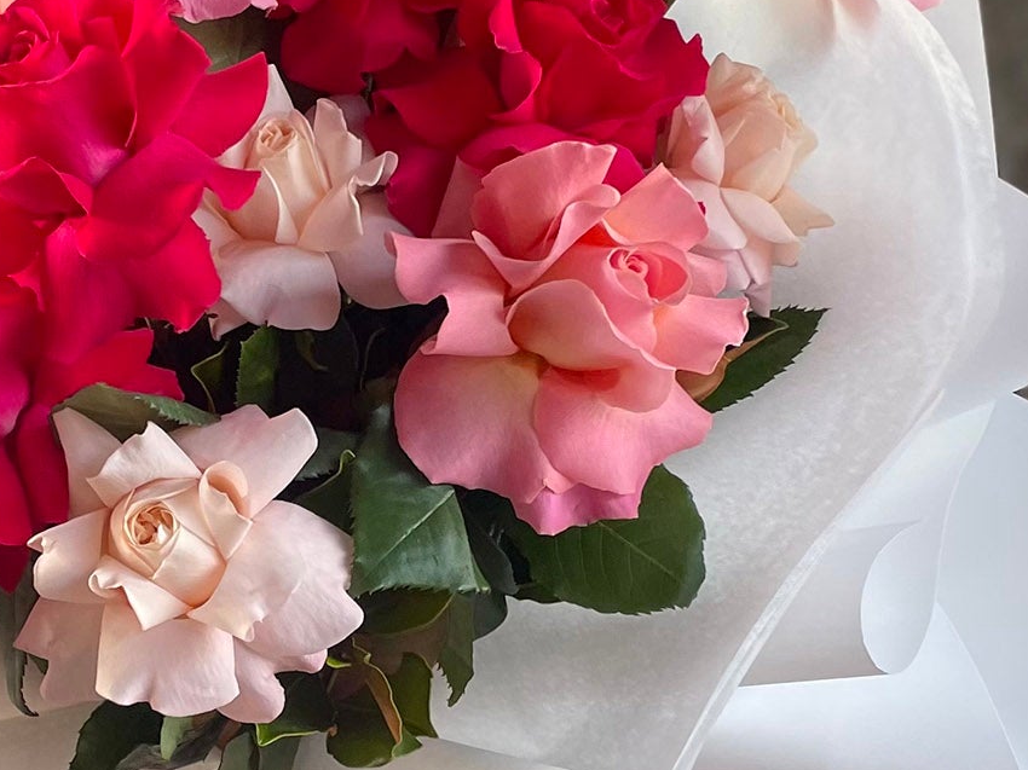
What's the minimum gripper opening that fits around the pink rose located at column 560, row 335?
Approximately 0.11 meters.

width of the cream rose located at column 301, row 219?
Probably around 0.07 meters.

